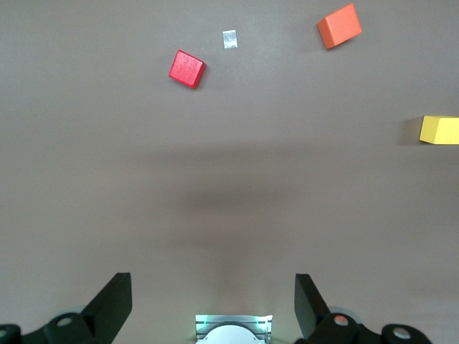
After rotating this photo by 180 degrees, is the yellow block @ 440,129 to the right or left of the crimson red block @ 187,69?
Options: right | left

left

In a left-right mirrored copy of the photo, which side of the crimson red block @ 187,69 is the yellow block @ 440,129 on, left or right?
Options: right | left

left

If you scatter-plot the objects' pixel coordinates on matplotlib's default y-up axes without inverting them, which of the yellow block @ 440,129 or the crimson red block @ 187,69 is plotted lower?
Options: the yellow block | the crimson red block

the crimson red block

